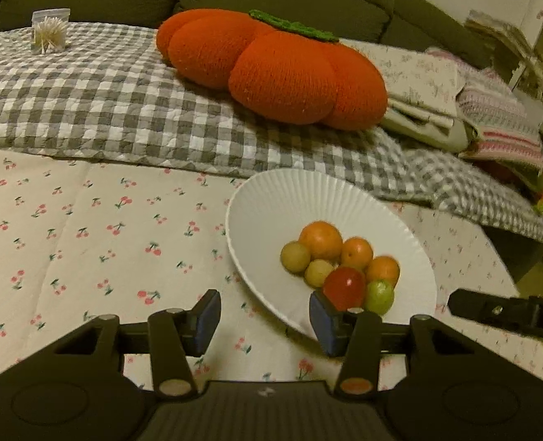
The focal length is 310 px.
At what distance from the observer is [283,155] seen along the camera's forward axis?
368 mm

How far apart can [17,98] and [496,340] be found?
2.177 ft

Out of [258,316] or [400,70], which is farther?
[400,70]

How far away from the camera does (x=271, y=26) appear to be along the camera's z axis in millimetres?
369

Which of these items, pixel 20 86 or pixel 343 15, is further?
pixel 343 15

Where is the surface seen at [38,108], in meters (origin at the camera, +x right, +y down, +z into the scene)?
(-0.267, -0.130, 0.262)

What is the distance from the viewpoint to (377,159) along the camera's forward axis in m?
0.44

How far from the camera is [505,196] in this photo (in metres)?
0.58

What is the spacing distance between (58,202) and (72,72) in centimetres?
18.9

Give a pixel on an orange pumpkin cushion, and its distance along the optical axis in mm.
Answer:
(274, 67), 313 mm

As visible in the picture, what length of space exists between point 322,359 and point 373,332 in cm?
15.0

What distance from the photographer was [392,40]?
0.78 metres

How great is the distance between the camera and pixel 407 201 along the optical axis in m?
0.42

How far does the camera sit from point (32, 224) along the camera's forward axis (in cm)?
21.7

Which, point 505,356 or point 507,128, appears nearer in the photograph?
point 505,356

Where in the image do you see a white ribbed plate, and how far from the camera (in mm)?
(303, 199), 328 mm

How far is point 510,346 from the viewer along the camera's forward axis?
288 mm

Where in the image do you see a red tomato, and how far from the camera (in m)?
(345, 287), 0.227 m

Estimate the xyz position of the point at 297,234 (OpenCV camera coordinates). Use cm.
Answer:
(2.6, 1.4, 30.6)

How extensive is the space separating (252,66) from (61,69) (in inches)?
9.98

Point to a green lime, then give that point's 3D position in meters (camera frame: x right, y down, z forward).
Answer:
[379,297], at (0.086, 0.061, 0.230)

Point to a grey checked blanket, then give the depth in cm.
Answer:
(96, 100), 29.3 cm
